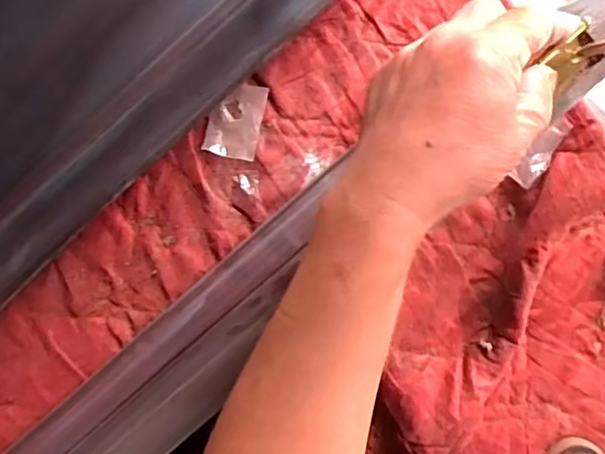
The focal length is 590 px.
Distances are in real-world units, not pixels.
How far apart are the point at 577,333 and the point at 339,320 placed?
0.481m

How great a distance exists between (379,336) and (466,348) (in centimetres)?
40.0

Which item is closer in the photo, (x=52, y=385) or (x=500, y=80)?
(x=500, y=80)

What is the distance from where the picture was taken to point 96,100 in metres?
0.581

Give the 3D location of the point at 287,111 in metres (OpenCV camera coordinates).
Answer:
(-0.016, -0.125, 0.640)

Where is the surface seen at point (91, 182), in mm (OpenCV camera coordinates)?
(-206, -43, 577)

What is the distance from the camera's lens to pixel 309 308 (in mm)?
284

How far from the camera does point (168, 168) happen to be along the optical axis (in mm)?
645

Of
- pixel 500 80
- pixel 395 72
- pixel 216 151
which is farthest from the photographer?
pixel 216 151

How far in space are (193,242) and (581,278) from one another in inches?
17.02

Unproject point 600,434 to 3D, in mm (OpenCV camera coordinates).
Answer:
(335, 233, 662)

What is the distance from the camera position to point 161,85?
0.583 meters

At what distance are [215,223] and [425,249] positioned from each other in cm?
23.5

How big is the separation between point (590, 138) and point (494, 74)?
38.4cm

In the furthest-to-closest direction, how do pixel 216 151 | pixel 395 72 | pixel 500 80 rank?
1. pixel 216 151
2. pixel 395 72
3. pixel 500 80

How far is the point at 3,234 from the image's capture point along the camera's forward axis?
58.9 cm

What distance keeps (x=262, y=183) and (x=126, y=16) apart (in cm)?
21.5

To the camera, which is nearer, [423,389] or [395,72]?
[395,72]

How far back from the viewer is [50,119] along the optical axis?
564 millimetres

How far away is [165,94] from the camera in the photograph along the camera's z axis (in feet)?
1.901

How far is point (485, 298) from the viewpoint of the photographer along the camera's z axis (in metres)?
0.648

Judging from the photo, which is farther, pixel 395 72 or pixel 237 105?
pixel 237 105

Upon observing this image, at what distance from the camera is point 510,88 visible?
27.6 cm
